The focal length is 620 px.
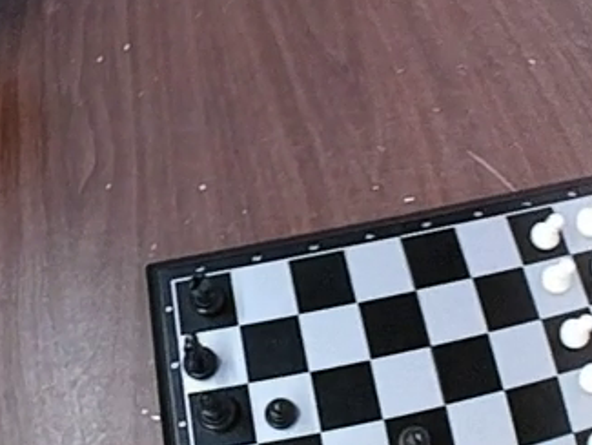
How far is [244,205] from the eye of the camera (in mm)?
372

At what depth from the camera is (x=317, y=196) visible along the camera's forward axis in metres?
0.37

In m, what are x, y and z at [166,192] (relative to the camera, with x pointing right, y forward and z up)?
(-0.080, 0.379, 0.019)

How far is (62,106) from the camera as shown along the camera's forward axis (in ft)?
1.36

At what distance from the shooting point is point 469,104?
402 mm

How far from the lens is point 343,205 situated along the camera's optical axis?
14.56 inches

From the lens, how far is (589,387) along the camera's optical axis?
0.962 feet

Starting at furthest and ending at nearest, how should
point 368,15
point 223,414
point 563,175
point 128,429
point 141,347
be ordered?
point 368,15, point 563,175, point 141,347, point 128,429, point 223,414

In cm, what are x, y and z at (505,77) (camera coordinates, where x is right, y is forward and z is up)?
(14.9, 41.2, 10.0)

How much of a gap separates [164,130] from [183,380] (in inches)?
6.80

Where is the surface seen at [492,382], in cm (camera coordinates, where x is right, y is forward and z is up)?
(10.2, 30.1, -8.0)

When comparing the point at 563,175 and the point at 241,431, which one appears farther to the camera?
the point at 563,175

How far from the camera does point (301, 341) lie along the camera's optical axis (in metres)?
0.32

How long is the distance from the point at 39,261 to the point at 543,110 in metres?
0.35

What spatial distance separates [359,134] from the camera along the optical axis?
393mm

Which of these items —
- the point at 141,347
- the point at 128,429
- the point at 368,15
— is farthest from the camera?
the point at 368,15

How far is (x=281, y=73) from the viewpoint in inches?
16.49

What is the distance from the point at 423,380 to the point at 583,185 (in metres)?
0.16

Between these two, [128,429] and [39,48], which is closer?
[128,429]

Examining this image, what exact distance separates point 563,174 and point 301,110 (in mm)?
177

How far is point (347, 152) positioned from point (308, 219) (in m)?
0.05

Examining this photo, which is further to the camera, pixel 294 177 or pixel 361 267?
pixel 294 177

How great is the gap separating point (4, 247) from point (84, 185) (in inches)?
2.62
